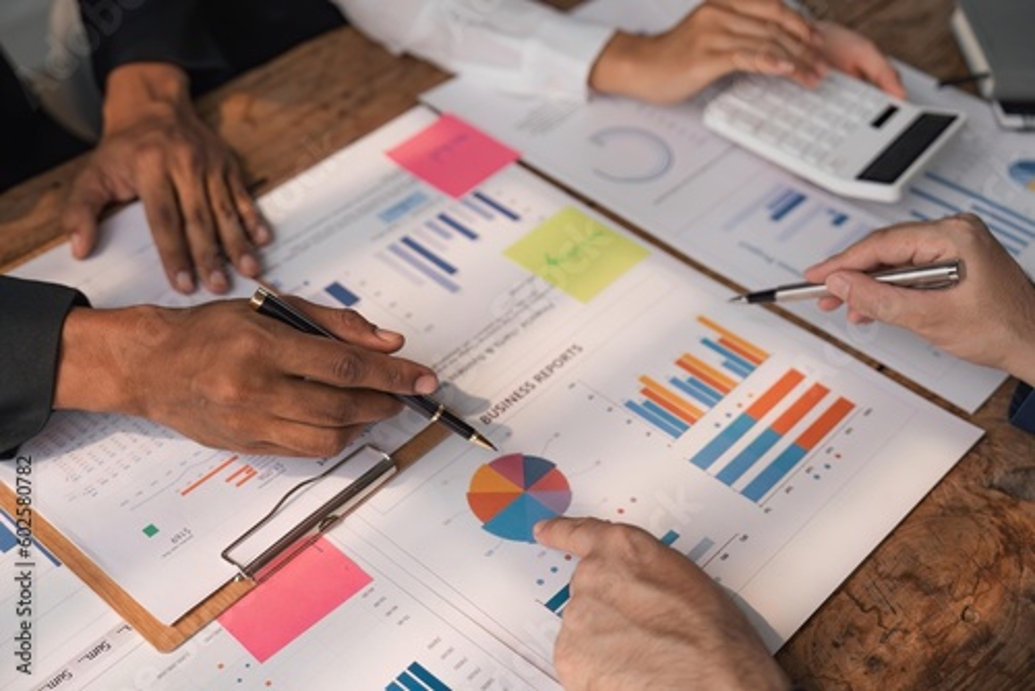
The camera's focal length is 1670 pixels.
(1) Work out how long the silver pen at (889, 276) is.
Solution: 12.8 centimeters
(2) what depth is the green sticky note at (576, 253) at
Solution: 101.6 centimeters
(3) Find the bigger object: the pink sticky note at (294, 598) or the ballpoint pen at (412, 402).
Solution: the ballpoint pen
(4) Please give distance of the pink sticky note at (294, 598) from the ballpoint pen at (412, 402).
Solution: 12.4 centimeters
(5) Along the viewing direction, how far away is the calculator at (833, 131)?
Solution: 106.8 centimeters
